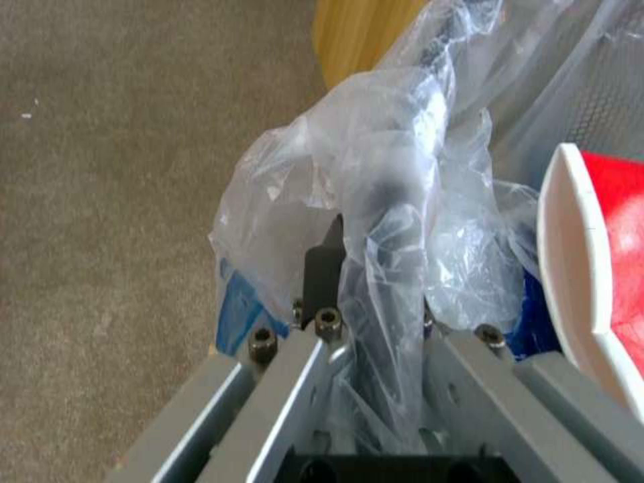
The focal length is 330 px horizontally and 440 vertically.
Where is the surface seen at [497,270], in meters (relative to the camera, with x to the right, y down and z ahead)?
(0.096, 0.011, 0.177)

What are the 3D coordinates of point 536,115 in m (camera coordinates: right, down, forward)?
(0.130, -0.058, 0.195)

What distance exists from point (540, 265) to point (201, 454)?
167 millimetres

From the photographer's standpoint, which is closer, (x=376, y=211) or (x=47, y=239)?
(x=376, y=211)

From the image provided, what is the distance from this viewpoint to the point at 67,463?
1.166 feet

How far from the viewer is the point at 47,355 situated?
0.388 meters

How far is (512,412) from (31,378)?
0.495 meters

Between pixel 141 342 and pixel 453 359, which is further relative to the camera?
pixel 141 342

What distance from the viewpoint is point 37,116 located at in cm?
50.5

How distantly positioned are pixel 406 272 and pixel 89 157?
560mm

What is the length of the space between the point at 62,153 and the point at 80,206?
8.3cm

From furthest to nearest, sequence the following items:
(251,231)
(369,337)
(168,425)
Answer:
1. (251,231)
2. (369,337)
3. (168,425)

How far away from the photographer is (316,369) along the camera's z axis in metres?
0.086

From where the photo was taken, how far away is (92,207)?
467 mm

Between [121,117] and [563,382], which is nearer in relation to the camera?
[563,382]

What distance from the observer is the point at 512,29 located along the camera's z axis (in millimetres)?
170

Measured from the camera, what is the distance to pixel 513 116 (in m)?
0.196

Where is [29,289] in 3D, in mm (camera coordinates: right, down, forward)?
(-369, 43, 409)

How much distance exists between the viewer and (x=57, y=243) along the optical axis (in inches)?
17.21

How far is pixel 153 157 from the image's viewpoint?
0.523 metres

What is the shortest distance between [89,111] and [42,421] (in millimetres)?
362

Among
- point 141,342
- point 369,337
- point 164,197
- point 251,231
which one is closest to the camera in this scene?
point 369,337

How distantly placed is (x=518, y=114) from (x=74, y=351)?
1.616 ft
